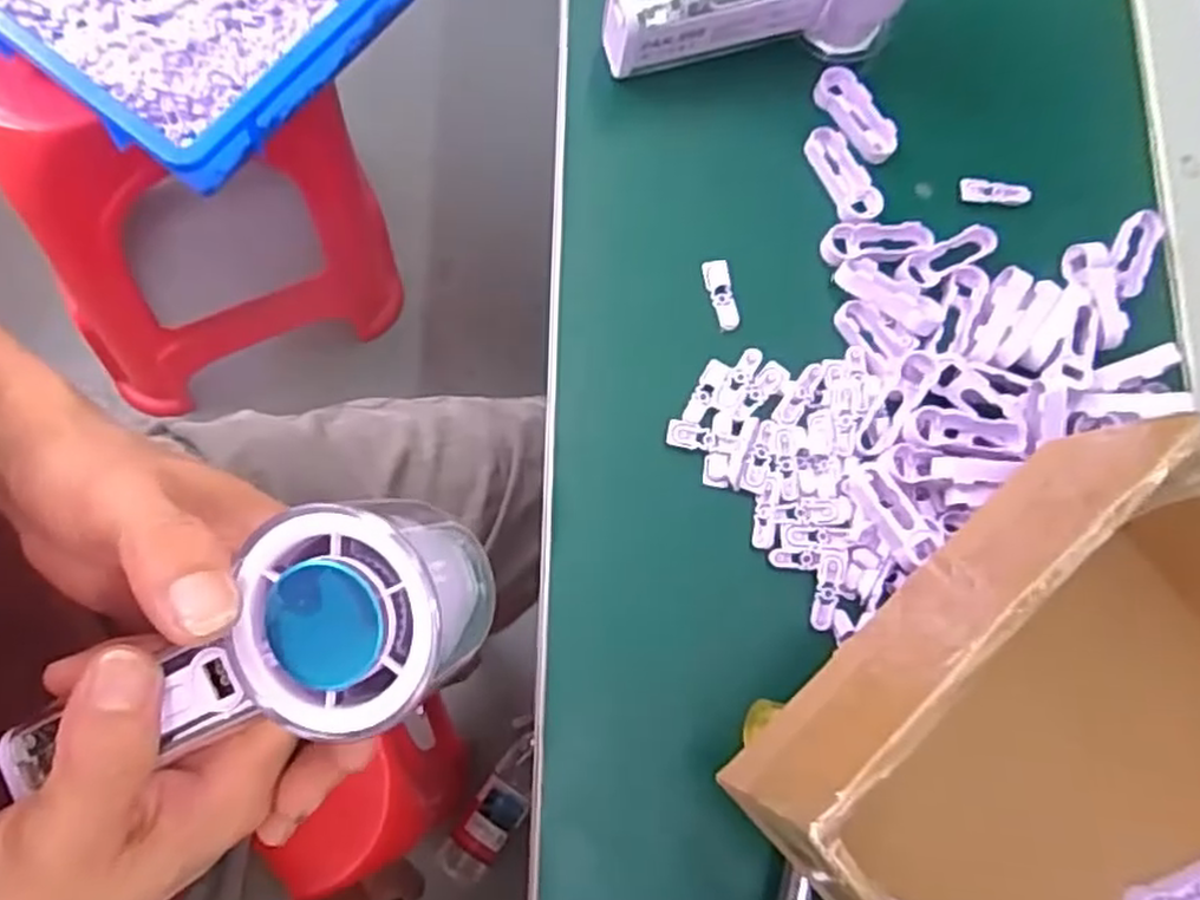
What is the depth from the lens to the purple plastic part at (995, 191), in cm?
40.5
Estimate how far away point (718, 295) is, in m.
0.385
